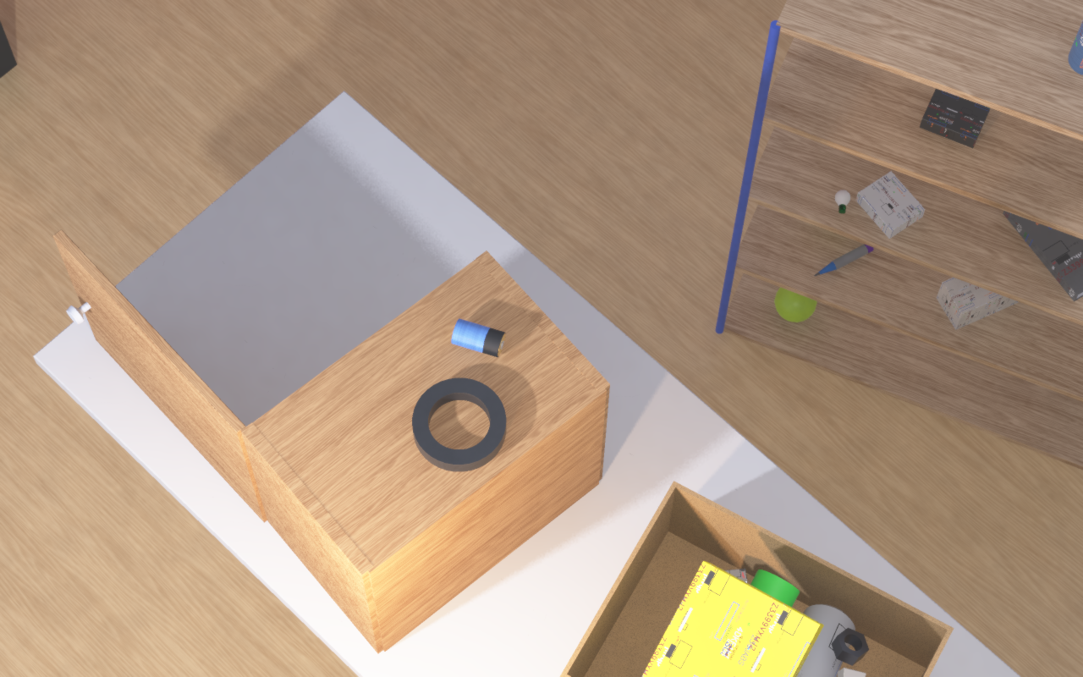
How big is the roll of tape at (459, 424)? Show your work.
Actual span: about 12.1 cm
Edges: (459, 377), (459, 471)
Span in the image = 471 - 377 = 94 px
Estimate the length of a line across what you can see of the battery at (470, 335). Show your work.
Actual span: about 6.5 cm
Edges: (453, 330), (503, 345)
Span in the image = sqrt((503 - 453)^2 + (345 - 330)^2) = 52 px
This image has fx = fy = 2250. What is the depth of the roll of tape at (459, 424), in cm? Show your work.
Depth = focal length * actual span / span in the image = 2250 * 12.1 / 94 = 289.6 cm
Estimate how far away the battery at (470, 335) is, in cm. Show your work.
Depth = focal length * actual span / span in the image = 2250 * 6.5 / 52 = 281.2 cm
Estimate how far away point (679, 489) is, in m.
2.905
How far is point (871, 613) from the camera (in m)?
2.914
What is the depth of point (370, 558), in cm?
270.1
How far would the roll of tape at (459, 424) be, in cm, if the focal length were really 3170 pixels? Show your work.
Depth = focal length * actual span / span in the image = 3170 * 12.1 / 94 = 408.1 cm
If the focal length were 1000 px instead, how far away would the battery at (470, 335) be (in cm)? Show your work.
Depth = focal length * actual span / span in the image = 1000 * 6.5 / 52 = 125.0 cm
